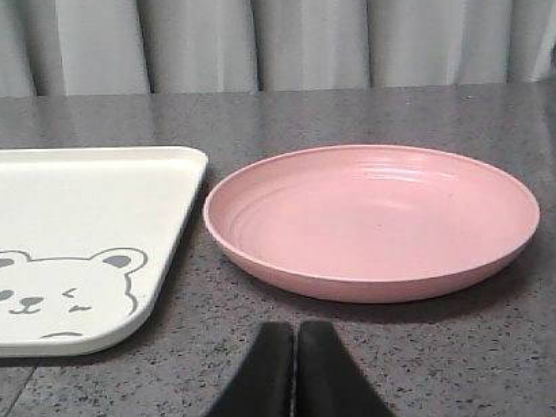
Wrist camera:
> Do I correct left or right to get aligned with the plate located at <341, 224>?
Right.
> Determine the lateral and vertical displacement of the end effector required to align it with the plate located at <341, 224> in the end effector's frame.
Right: 32 millimeters and down: 94 millimeters.
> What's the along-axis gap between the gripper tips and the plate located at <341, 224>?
294 millimeters.
